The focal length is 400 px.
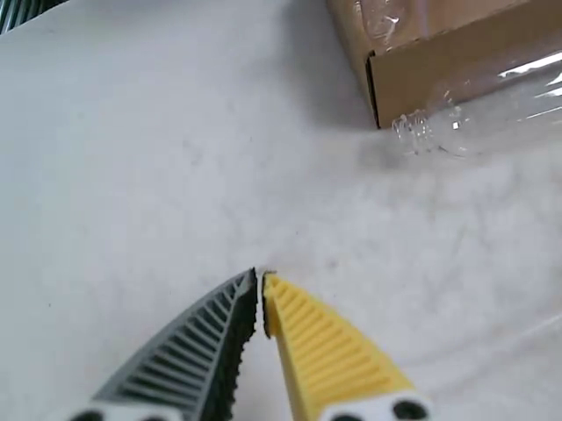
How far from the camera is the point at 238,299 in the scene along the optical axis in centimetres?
11.7

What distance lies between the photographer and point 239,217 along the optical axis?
0.653 ft

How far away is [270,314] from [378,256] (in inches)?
2.70

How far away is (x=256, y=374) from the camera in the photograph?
0.538 feet

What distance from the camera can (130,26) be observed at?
0.281 m

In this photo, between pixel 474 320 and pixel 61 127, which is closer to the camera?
pixel 474 320

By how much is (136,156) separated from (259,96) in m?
0.080

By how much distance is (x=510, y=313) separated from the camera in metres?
0.148

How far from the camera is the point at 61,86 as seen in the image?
27.4cm

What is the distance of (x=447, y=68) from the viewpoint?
0.536ft

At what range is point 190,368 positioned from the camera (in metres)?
0.089

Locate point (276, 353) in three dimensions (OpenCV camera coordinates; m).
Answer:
(0.001, 0.061, 0.164)

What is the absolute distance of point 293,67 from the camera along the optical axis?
23.1 centimetres

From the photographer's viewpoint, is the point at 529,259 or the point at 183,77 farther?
the point at 183,77

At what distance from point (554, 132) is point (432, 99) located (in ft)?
0.173

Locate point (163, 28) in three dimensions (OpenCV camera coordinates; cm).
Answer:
(-7.5, -12.2, 27.3)

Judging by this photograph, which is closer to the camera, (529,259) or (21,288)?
(529,259)

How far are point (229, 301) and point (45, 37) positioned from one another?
0.290m

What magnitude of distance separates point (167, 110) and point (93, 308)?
120 mm

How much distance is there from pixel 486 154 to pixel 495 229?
3.4 centimetres

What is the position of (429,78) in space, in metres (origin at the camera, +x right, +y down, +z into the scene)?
(0.065, -0.054, 0.167)
